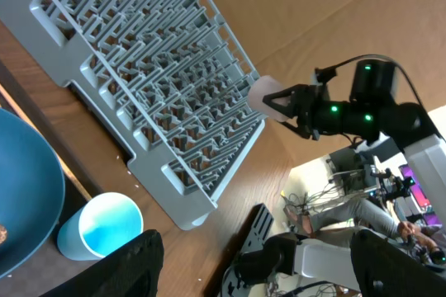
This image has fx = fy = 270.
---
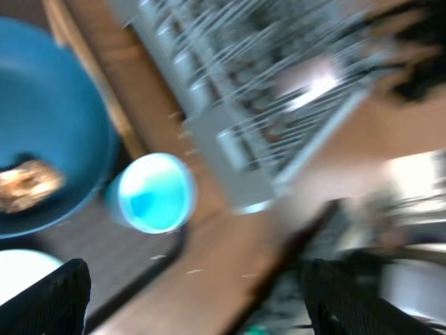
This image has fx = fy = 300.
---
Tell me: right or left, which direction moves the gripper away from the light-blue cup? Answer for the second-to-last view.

right

